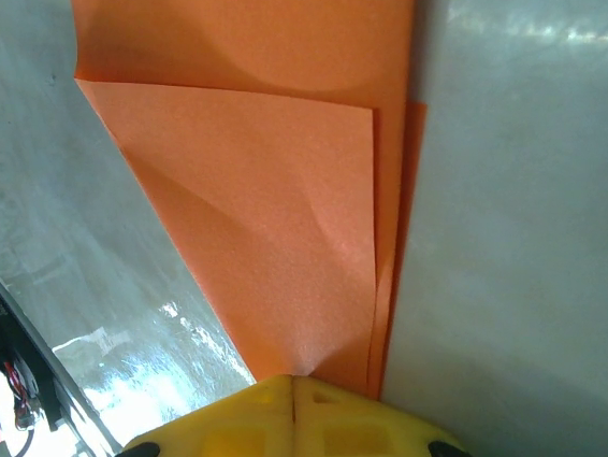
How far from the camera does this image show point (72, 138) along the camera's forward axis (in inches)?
5.38

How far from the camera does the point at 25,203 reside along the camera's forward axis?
20.0 cm

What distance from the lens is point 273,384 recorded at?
0.08m

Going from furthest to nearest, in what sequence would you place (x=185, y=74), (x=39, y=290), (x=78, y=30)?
(x=39, y=290)
(x=78, y=30)
(x=185, y=74)

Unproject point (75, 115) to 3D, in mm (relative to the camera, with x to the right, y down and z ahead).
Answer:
(-72, -35, 130)

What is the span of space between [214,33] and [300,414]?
68 mm

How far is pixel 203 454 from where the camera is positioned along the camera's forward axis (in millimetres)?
64

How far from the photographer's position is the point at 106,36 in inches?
3.92

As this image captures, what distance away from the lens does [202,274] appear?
10.4 centimetres

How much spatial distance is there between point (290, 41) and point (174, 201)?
52 mm

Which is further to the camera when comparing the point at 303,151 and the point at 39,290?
the point at 39,290

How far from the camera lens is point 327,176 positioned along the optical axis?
68 millimetres

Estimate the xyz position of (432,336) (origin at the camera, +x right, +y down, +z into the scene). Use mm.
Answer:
(20, 17, 65)

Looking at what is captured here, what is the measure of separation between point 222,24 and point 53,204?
0.446ft

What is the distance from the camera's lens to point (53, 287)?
8.24 inches

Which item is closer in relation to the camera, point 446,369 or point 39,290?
point 446,369

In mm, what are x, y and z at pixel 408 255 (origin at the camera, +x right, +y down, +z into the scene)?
(16, 4, 64)

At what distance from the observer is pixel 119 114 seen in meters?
0.11

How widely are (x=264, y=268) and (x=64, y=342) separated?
19.5 centimetres

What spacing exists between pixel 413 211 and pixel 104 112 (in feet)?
0.29

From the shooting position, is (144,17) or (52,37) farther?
(52,37)

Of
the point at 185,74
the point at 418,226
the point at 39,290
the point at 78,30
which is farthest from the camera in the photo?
the point at 39,290

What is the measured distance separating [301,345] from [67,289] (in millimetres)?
155
